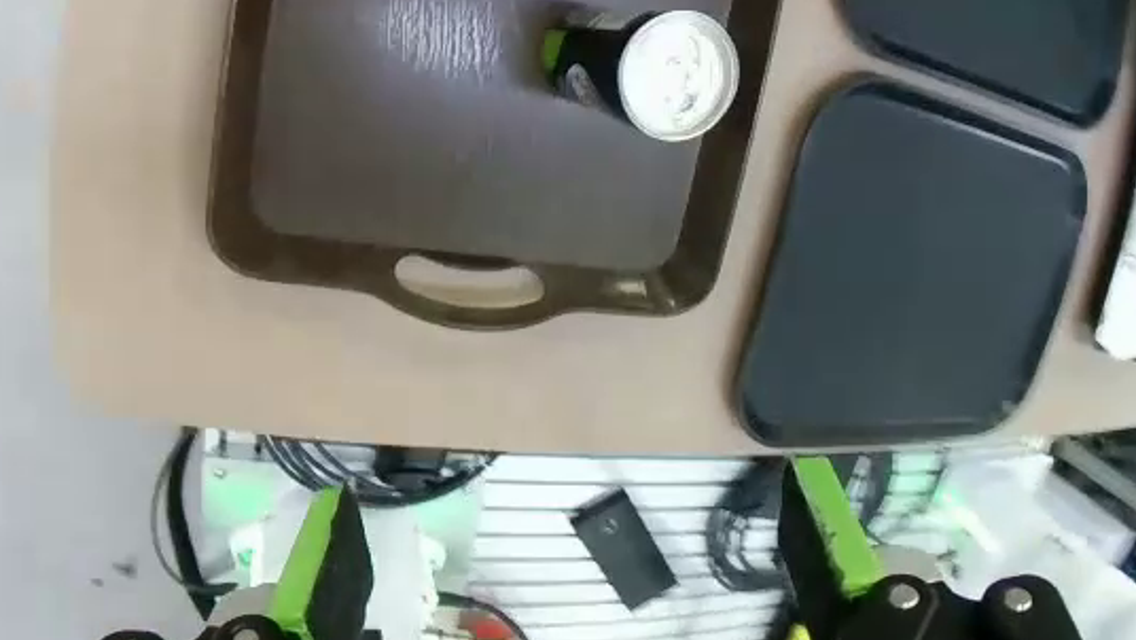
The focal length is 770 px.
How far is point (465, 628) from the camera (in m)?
0.690
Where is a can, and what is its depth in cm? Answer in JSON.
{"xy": [664, 68], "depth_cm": 28.9}
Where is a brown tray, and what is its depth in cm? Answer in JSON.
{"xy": [391, 130], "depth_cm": 38.9}
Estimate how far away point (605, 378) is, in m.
0.471
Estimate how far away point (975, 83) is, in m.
0.471
